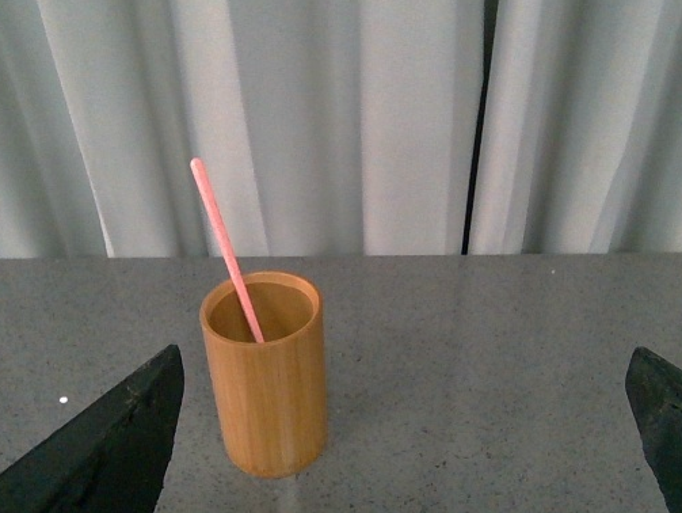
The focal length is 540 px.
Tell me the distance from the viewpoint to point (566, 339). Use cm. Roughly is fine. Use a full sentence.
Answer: Point (566, 339) lies at roughly 52 cm from the camera.
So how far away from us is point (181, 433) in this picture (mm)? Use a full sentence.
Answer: Point (181, 433) is at a depth of 433 mm.
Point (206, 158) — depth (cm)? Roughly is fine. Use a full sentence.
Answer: The distance between the lens and point (206, 158) is 61 cm.
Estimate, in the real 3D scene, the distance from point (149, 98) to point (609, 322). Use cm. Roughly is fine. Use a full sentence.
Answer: The Euclidean distance from point (149, 98) to point (609, 322) measures 54 cm.
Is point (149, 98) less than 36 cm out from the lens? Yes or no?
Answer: No.
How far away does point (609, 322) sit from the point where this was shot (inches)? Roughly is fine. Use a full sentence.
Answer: Along the camera's viewing axis, point (609, 322) is 21 in out.
